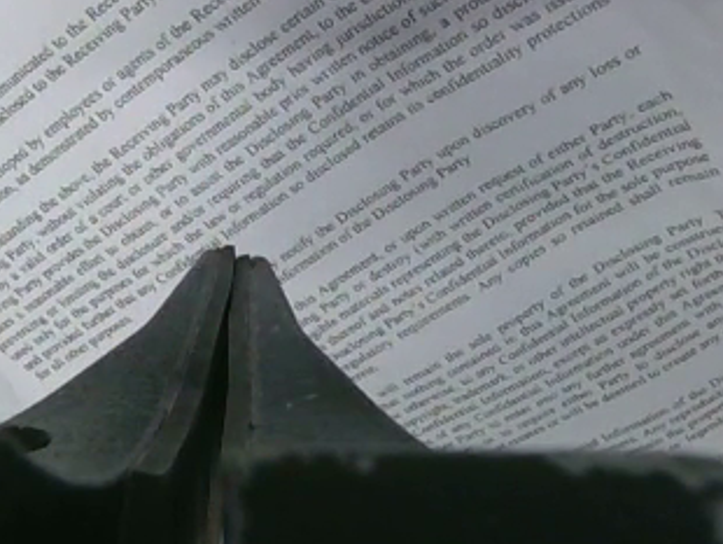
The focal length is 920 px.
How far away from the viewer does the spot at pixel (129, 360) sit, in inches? 3.8 in.
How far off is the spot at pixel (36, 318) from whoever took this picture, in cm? 21.8 cm.
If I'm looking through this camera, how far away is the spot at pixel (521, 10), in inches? 6.9 in.
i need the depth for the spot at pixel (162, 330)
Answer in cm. 10.5 cm.
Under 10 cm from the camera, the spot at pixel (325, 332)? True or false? False.
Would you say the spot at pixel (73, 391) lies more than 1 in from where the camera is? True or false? True.
